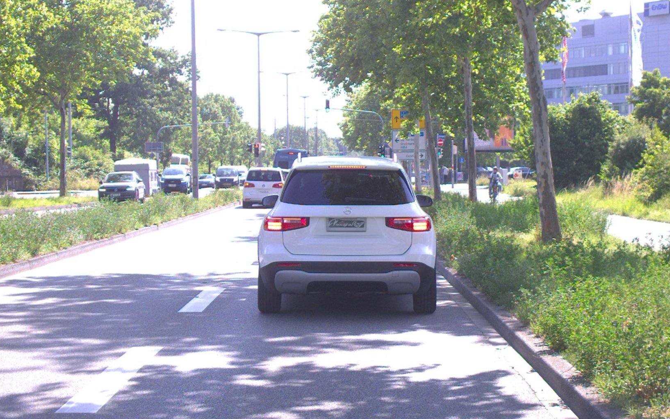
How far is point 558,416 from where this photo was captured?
8608 millimetres

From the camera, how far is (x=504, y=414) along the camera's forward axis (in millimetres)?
8703

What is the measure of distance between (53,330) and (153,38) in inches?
2450

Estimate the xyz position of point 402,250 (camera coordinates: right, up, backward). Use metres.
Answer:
(0.65, -0.39, -13.57)

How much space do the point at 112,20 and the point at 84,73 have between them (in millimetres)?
3103

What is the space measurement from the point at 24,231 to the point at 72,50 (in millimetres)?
47205

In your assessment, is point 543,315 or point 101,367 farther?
point 543,315

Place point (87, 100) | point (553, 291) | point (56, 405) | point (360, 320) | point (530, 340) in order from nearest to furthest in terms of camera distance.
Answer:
point (56, 405)
point (530, 340)
point (553, 291)
point (360, 320)
point (87, 100)

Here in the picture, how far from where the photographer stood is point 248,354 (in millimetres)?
11511

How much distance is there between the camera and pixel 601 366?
8.99 metres

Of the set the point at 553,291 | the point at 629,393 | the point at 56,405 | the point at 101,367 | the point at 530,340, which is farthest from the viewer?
the point at 553,291

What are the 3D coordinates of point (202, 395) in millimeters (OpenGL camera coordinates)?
(-887, -1235, -9409)

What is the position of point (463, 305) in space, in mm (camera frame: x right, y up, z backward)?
(1440, -1057, -15673)

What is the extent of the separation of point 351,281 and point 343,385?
3.77 meters

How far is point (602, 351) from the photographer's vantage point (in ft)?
29.7

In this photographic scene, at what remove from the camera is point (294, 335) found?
12.8m

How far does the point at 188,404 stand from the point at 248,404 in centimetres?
39

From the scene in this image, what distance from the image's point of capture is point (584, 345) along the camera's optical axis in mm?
9051

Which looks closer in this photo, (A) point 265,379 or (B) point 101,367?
(A) point 265,379

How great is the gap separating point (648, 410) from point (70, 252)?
16.2 meters

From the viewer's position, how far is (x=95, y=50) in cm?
6719

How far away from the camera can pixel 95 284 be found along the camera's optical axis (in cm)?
1844
